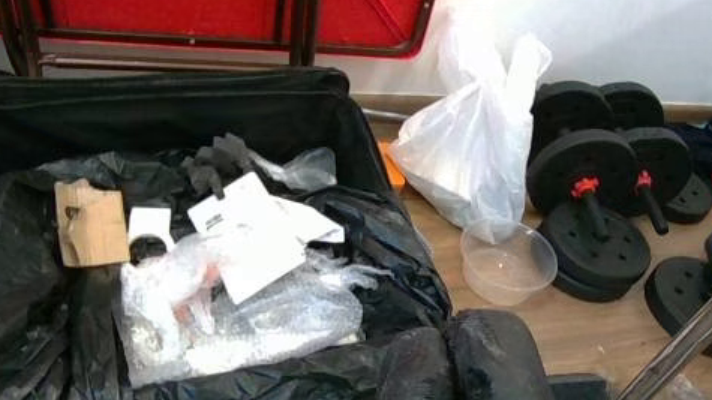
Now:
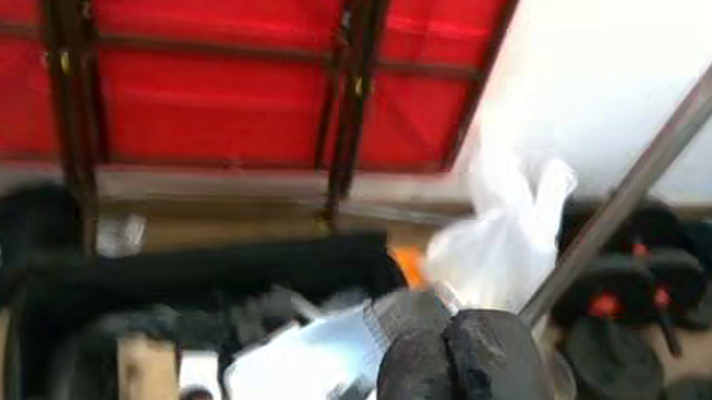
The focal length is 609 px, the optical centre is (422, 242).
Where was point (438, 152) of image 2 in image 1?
[405, 29]
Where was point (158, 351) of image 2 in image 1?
[103, 197]
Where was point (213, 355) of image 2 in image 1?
[165, 207]
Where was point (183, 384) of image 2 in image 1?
[133, 233]
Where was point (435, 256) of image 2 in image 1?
[408, 140]
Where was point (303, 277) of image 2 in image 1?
[259, 132]
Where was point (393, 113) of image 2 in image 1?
out of view
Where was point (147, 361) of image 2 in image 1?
[91, 205]
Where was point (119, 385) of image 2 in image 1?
[58, 225]
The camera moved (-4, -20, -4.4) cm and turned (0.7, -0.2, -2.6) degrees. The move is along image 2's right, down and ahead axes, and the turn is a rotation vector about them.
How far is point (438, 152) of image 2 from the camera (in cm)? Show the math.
In image 1: (405, 29)
Lens distortion: small
With the camera's turn undone = (405, 29) rotated by (-0.7, 0.2, 2.6) degrees = (417, 37)
Parallax in y = 37 - 152 = -115 px
Pixels from centre = 37 - 242 = -205 px
Depth = (focal length · move down - pixels from centre · move ahead) / parallax = (609 · (-20) - (-205) · (-4.4)) / (-115) = (-12180 - 902) / (-115) = -13082 / (-115) = 113.8 cm
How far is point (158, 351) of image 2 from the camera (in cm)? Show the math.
In image 1: (103, 197)
Lens distortion: small
With the camera's turn undone = (103, 197) rotated by (-0.7, 0.2, 2.6) degrees = (108, 190)
Parallax in y = 190 - 351 = -161 px
Pixels from centre = 190 - 242 = -52 px
Depth = (focal length · move down - pixels from centre · move ahead) / parallax = (609 · (-20) - (-52) · (-4.4)) / (-161) = (-12180 - 228.8) / (-161) = -12408.8 / (-161) = 77.1 cm
